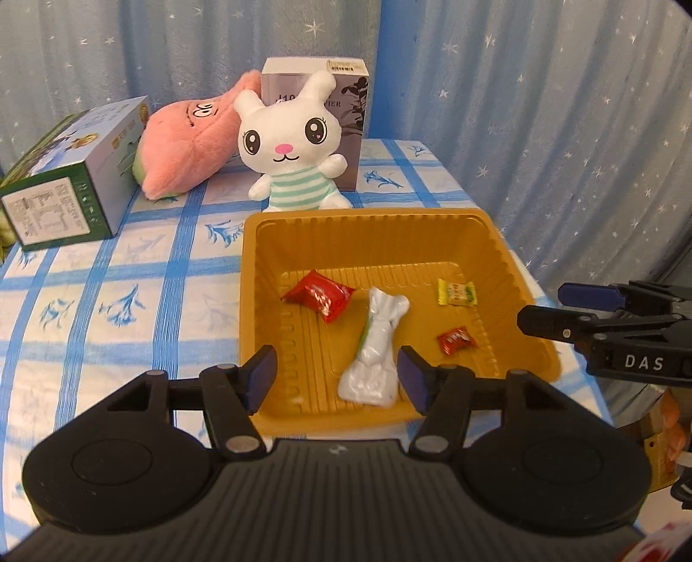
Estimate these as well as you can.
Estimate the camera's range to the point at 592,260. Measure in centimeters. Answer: Depth: 86.5 cm.
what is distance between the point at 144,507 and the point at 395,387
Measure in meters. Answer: The distance is about 0.249 m.
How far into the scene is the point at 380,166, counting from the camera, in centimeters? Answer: Its depth is about 54.0 cm.
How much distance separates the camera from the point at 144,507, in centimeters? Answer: Close to 3.7 cm.
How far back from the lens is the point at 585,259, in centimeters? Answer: Depth: 87.6 cm.
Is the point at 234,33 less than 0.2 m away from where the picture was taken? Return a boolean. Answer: false
